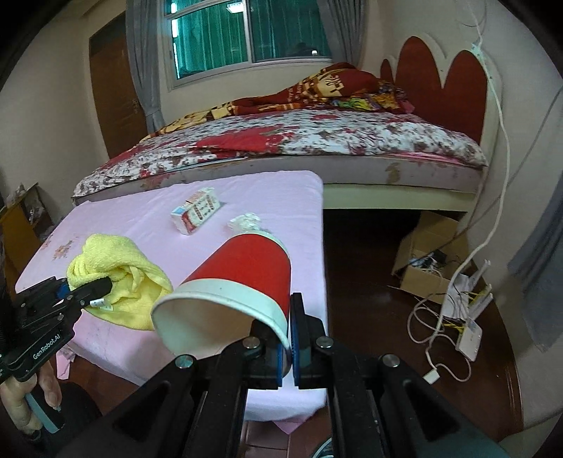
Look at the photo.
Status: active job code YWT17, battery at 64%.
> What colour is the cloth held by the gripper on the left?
Pale yellow
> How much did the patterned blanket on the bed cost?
Can't tell from the photo
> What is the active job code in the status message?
YWT17
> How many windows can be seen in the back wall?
One
> Kindly provide the distance between the bed located at (x=317, y=137) and the crumpled white tissue located at (x=245, y=222). Use centimeters. Reply in plain English.
It's about 42.2 centimetres.
